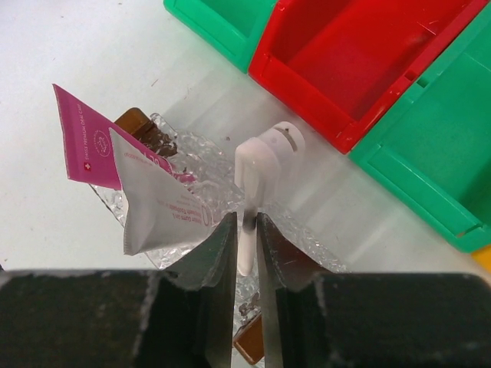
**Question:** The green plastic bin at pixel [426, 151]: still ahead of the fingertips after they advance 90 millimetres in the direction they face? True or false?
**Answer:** True.

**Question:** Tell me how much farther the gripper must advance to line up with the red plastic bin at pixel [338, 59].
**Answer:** Roughly 218 millimetres.

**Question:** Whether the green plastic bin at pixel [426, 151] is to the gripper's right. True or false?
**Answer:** True.

